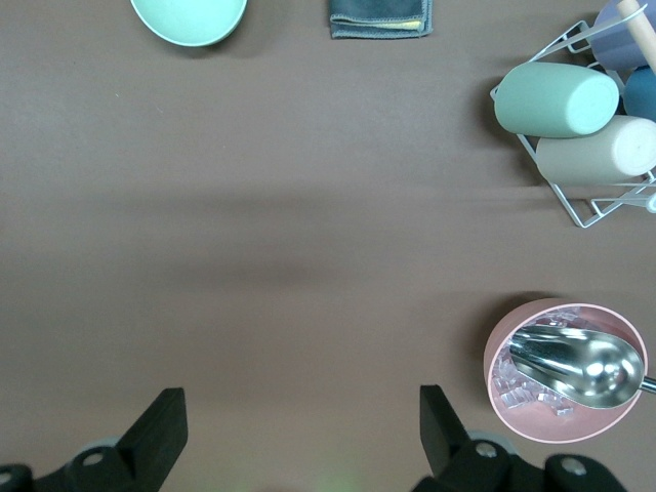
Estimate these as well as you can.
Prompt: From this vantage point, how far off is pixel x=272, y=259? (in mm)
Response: Around 561 mm.

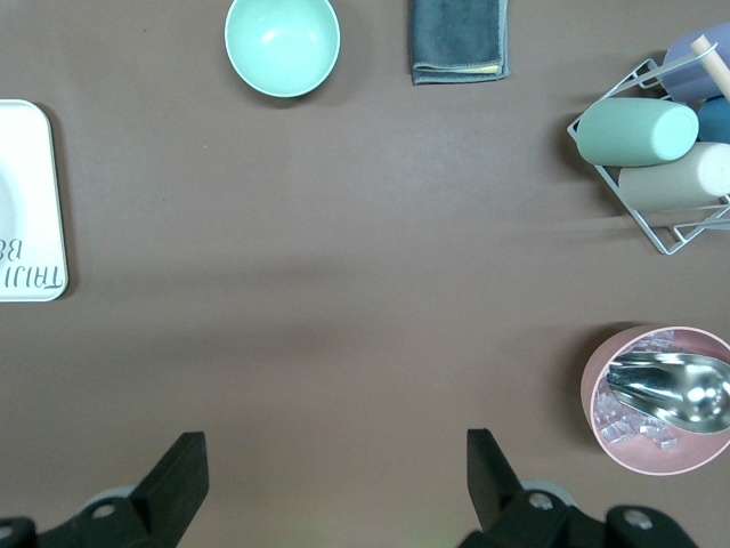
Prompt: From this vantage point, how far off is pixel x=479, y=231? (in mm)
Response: Around 603 mm.

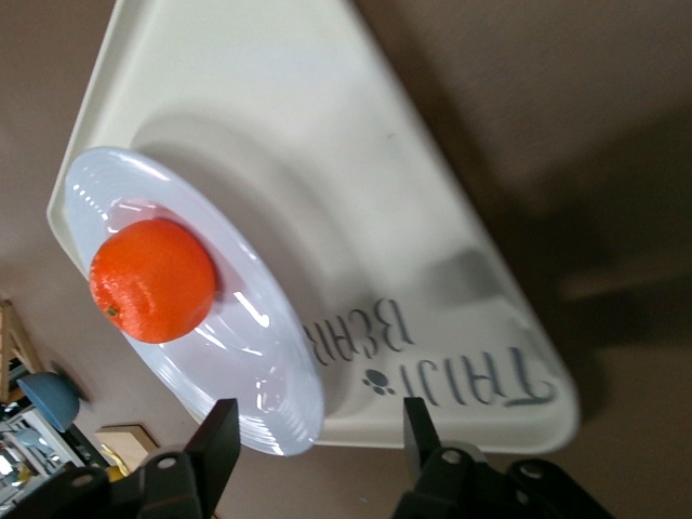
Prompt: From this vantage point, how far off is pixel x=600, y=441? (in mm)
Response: Around 176 mm.

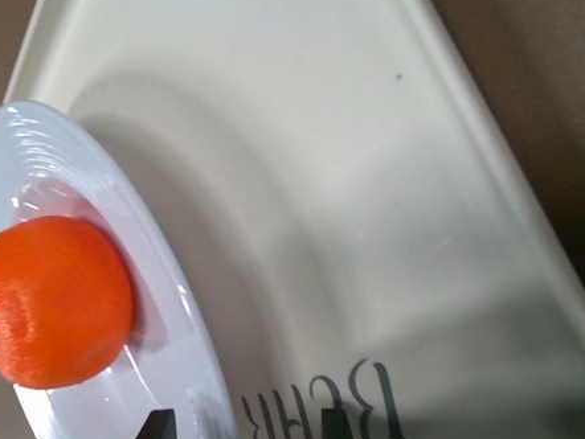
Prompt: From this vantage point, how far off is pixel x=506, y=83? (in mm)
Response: Around 109 mm.

